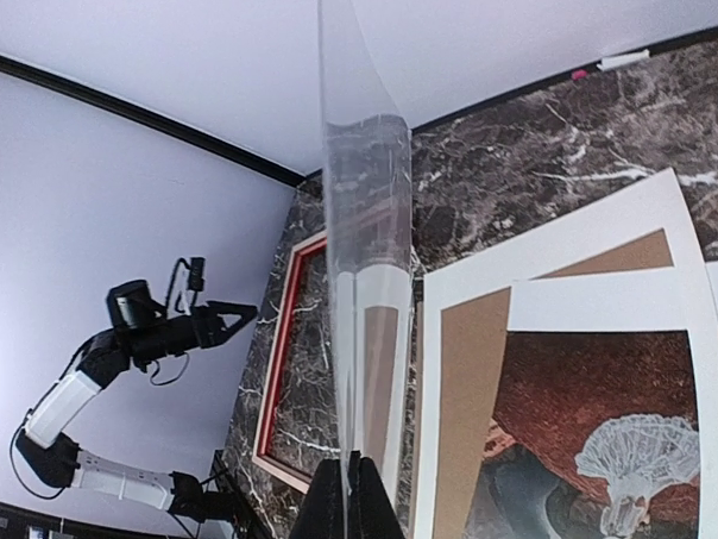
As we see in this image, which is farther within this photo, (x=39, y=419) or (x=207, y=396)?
(x=207, y=396)

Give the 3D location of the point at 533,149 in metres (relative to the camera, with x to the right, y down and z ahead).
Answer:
(0.192, -0.131, 0.409)

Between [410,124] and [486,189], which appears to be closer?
[486,189]

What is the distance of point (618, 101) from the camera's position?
1.066 feet

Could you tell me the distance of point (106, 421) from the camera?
0.757 meters

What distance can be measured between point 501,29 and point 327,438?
57.7cm

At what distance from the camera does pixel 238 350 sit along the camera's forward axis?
942 millimetres

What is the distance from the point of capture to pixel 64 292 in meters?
0.732

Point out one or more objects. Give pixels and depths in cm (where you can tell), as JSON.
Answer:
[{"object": "clear sheet", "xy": [367, 219]}, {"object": "brown board", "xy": [468, 398], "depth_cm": 37.9}]

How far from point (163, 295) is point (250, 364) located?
0.836ft

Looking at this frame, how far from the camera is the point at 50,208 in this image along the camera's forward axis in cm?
71.4

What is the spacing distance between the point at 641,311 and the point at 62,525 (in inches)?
46.32

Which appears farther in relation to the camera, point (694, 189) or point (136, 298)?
point (136, 298)

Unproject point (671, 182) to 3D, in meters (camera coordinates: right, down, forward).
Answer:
(0.260, -0.071, 0.266)

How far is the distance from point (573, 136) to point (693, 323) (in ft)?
0.742

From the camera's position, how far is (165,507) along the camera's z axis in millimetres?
612

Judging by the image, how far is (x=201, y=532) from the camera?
834 millimetres

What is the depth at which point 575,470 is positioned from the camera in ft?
0.862
